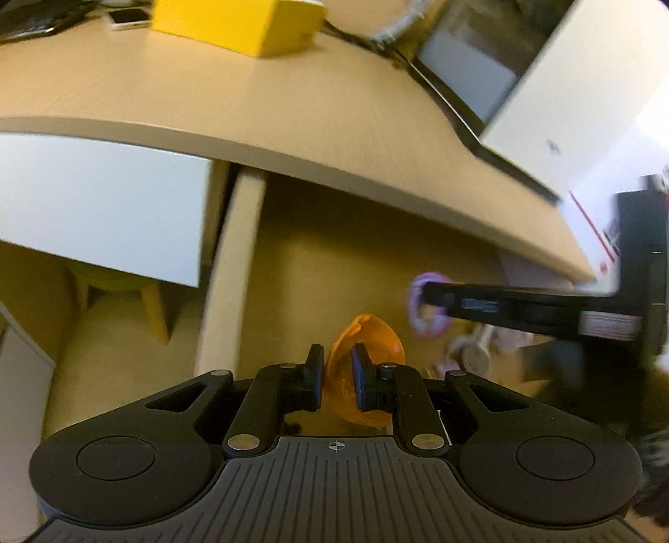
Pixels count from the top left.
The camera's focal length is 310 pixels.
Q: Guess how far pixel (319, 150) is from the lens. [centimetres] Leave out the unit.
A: 21.3
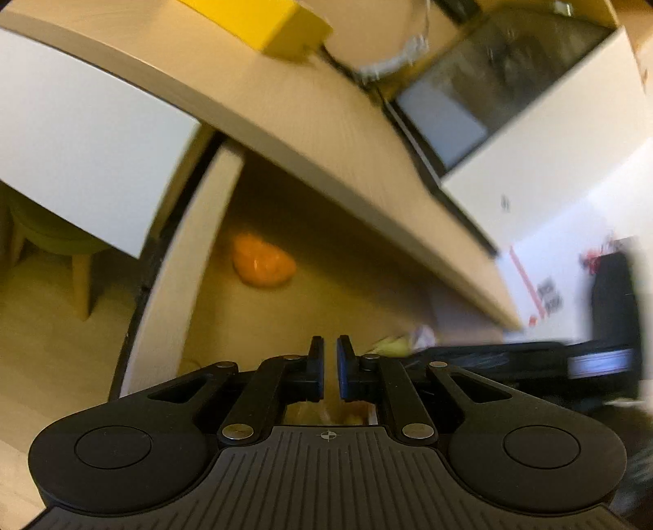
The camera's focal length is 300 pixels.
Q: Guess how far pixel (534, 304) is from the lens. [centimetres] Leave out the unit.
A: 39.9
